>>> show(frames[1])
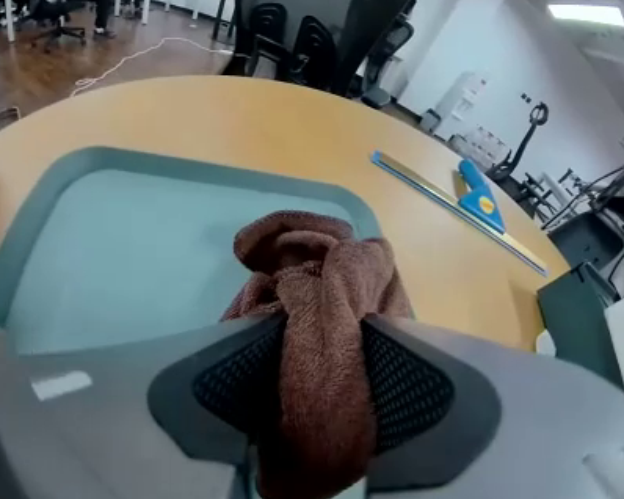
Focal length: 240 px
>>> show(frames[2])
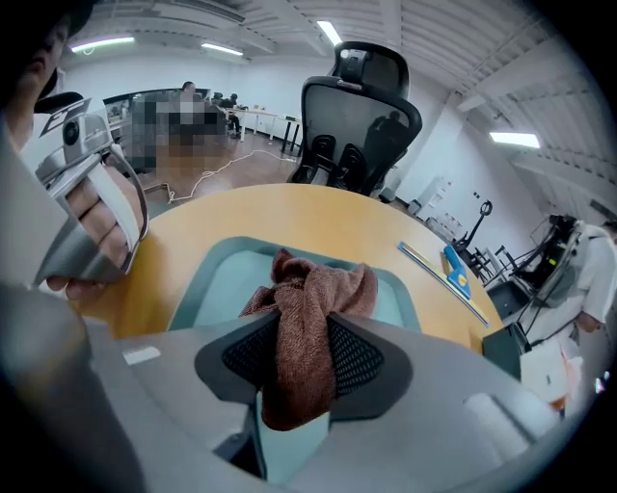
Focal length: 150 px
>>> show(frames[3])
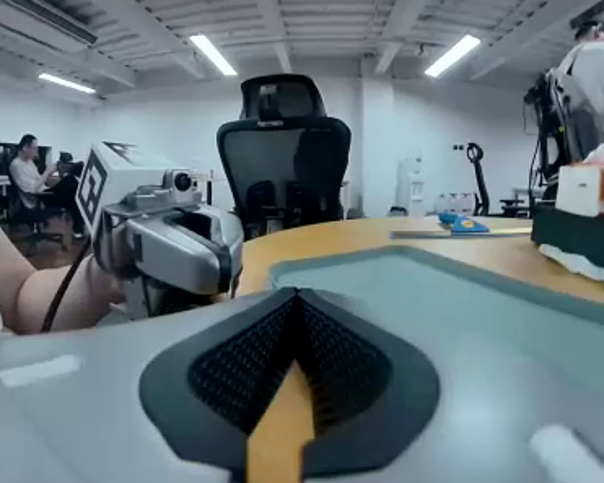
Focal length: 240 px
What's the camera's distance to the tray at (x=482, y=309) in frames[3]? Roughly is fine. ~0.23 meters
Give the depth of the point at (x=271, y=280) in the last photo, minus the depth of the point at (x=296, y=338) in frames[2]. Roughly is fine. 0.21 meters
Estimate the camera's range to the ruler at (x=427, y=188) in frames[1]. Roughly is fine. ~0.28 meters
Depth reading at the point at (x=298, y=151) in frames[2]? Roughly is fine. ~3.43 meters
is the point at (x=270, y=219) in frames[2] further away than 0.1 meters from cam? yes
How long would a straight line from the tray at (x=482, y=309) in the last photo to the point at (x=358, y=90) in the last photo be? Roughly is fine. ~4.32 meters
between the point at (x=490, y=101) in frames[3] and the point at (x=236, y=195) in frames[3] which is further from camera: the point at (x=490, y=101) in frames[3]
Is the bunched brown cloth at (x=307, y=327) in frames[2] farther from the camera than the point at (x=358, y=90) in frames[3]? no
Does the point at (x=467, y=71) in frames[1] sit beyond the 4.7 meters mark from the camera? no
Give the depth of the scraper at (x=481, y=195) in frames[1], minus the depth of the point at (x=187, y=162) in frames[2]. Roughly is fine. -1.46 meters
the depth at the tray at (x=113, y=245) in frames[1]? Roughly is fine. ~0.12 meters
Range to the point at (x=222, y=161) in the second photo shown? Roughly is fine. ~2.02 meters
